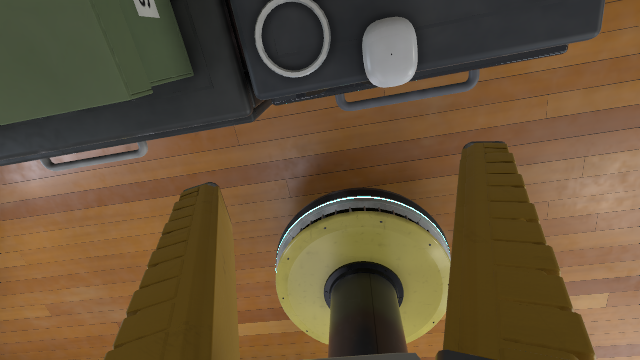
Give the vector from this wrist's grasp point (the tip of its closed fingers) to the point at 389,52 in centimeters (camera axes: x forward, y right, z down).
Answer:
(9.3, 4.7, -10.7)

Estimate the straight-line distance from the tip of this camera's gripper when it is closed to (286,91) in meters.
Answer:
0.171

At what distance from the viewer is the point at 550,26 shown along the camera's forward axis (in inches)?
10.62

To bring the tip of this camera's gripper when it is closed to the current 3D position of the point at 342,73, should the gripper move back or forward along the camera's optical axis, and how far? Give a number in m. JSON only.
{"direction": "forward", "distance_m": 0.129}

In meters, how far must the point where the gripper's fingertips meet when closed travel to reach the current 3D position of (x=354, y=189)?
0.640

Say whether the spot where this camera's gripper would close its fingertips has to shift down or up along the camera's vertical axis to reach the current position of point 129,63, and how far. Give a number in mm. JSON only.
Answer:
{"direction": "up", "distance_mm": 83}

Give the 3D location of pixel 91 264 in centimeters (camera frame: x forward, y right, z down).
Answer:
(118.5, -84.4, 31.2)

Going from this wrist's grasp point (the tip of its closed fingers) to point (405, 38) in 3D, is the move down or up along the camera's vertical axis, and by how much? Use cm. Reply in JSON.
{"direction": "up", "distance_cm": 11.7}

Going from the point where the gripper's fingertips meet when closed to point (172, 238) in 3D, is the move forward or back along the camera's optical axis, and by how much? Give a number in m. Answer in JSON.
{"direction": "back", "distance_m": 0.051}

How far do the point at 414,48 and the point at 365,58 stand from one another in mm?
40

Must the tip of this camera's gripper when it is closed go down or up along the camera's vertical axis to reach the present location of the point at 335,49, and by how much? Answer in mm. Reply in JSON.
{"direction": "up", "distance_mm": 121}

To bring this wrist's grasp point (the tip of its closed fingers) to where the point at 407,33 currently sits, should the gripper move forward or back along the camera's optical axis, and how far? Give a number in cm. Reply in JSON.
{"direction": "forward", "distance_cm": 8.8}

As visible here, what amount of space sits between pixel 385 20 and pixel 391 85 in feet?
0.167

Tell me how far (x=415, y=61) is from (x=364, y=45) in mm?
44

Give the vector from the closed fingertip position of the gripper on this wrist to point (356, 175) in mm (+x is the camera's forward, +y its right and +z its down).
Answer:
(798, 100, -17)

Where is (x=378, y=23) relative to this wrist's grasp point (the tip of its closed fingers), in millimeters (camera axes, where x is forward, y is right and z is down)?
(89, 37, -129)

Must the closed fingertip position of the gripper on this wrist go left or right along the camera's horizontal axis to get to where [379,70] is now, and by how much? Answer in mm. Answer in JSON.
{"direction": "right", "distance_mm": 40}

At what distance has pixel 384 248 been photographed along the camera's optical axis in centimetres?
74.4

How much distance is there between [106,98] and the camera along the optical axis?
214mm

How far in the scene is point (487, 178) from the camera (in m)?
0.114
